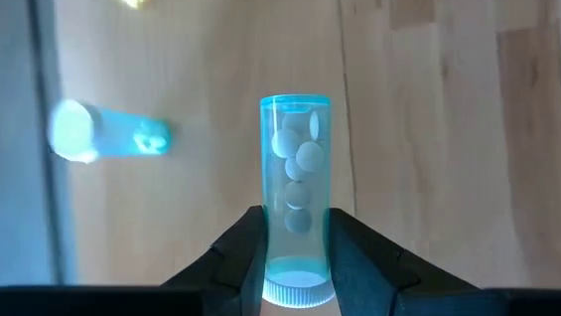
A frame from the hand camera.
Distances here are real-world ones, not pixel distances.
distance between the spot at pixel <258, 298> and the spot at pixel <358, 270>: 3 cm.
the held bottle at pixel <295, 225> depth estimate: 9 cm.
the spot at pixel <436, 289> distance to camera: 6 cm.
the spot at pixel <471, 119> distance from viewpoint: 28 cm.
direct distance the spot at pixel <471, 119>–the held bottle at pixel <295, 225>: 25 cm.
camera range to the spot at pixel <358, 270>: 8 cm.
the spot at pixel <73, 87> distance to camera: 22 cm.
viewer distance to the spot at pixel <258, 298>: 8 cm.
